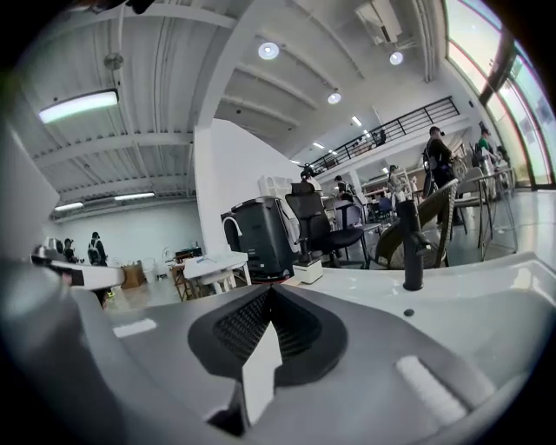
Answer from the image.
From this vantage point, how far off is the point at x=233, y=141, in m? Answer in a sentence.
The range from the camera to the point at x=233, y=141 is 2.841 m.
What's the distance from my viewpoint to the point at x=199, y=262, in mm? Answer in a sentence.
The distance between the lens and the point at x=199, y=262 is 1172 mm.
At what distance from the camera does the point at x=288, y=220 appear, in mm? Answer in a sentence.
The distance from the camera to the point at x=288, y=220 is 1768 mm.
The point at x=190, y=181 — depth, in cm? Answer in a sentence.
The depth of the point at x=190, y=181 is 316.6 cm.
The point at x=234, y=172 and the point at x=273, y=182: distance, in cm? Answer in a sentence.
Going straight from the point at x=234, y=172 to the point at x=273, y=182 covers 91.6 cm.
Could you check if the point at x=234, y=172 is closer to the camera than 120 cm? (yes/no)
no
